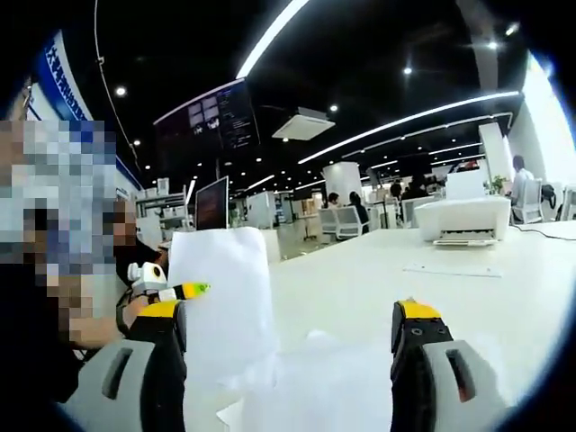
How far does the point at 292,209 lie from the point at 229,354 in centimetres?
500.0

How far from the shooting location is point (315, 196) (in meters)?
5.223

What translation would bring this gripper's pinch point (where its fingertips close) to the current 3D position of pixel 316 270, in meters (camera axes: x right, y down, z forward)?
(0.078, 0.110, 0.459)

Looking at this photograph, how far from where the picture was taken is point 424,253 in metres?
0.506

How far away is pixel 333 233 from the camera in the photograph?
11.993 feet

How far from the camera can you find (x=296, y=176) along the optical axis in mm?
5256

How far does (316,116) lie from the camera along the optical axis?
9.812 ft

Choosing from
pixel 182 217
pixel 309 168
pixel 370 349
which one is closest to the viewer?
pixel 370 349

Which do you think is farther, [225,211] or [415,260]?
[225,211]

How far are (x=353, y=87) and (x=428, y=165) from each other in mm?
1808

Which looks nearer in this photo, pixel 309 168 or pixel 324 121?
pixel 324 121

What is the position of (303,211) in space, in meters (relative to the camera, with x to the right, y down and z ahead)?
(0.424, -0.189, 5.233)

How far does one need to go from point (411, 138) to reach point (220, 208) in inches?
222.53

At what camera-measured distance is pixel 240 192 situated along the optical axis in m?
5.213

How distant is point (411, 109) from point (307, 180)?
339.8 cm

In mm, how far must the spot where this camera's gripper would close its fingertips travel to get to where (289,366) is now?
149

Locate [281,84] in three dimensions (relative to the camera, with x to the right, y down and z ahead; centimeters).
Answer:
(-10.7, -201.3, 231.5)

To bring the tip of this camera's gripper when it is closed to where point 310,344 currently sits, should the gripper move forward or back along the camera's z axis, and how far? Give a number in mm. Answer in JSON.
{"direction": "forward", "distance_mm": 107}

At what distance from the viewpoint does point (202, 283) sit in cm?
30.4

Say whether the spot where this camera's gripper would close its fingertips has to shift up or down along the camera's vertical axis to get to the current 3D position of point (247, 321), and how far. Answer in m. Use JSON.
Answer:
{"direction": "down", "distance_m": 0.104}

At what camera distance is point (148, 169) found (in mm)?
3855

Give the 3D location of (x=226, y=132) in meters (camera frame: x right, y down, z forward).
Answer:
(-0.283, -0.392, 0.769)

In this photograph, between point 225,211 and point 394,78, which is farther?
point 394,78

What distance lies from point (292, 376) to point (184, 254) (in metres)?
0.301

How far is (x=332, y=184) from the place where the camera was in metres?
5.088

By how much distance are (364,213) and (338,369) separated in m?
3.057

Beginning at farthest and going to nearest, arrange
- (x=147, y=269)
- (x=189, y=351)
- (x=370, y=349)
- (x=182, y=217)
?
(x=182, y=217) → (x=147, y=269) → (x=189, y=351) → (x=370, y=349)
